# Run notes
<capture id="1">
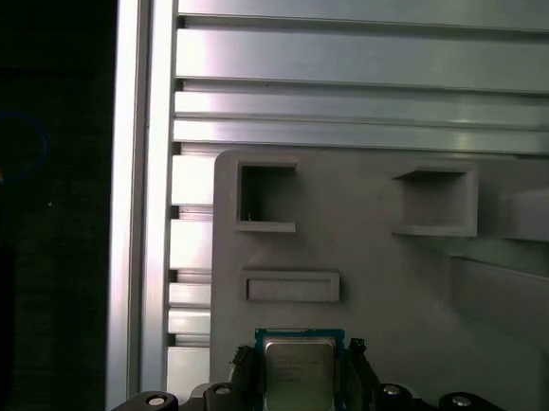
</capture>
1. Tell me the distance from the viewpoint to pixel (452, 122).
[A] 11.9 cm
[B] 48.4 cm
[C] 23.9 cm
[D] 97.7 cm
C
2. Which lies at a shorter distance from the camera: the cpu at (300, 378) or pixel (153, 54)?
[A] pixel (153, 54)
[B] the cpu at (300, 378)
B
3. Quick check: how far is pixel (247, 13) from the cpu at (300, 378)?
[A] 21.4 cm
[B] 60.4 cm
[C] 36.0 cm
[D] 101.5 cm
A
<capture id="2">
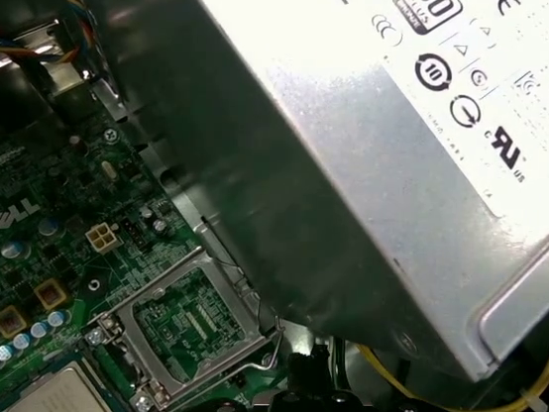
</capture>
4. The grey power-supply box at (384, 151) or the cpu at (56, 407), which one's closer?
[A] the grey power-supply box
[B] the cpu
A
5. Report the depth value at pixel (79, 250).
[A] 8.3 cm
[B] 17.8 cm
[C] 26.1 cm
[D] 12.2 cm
B
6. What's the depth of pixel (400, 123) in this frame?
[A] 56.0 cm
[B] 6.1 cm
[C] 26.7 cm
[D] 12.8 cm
B
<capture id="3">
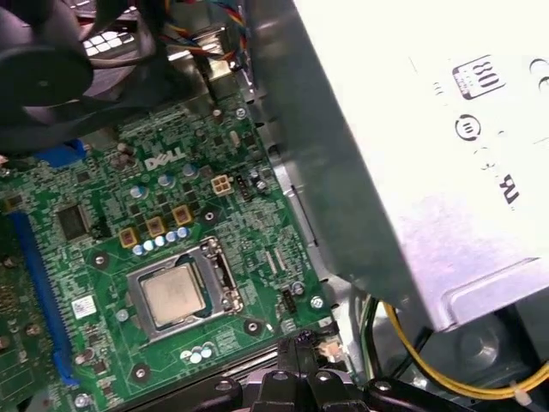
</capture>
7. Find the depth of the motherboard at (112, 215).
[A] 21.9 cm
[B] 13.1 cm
A
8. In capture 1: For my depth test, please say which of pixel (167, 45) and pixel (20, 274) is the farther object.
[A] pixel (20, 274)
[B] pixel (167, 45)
A
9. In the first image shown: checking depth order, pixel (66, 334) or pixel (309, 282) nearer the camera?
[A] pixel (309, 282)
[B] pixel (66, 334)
A
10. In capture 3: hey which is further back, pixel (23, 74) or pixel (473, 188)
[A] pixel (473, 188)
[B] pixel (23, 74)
B
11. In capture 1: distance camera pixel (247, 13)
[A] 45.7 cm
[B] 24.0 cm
B
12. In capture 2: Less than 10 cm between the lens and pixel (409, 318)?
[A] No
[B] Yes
B
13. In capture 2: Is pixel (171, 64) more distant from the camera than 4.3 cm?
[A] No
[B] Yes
B
